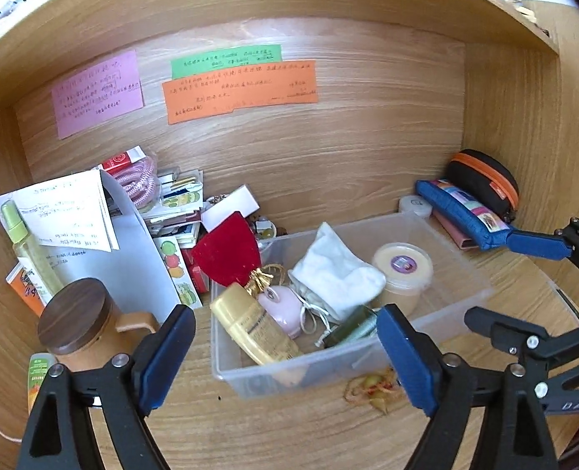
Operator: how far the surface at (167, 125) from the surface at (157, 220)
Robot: About 14.3 centimetres
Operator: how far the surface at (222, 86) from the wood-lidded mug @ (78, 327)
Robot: About 31.2 centimetres
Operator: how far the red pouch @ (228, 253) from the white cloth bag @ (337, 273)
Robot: About 10.9 centimetres
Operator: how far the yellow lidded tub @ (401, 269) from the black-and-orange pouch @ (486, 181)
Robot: About 25.1 centimetres
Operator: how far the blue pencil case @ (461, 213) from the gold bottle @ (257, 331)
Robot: About 34.6 centimetres
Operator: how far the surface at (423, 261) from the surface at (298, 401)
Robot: About 18.8 centimetres
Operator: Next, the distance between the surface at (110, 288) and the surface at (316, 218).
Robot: About 32.6 centimetres
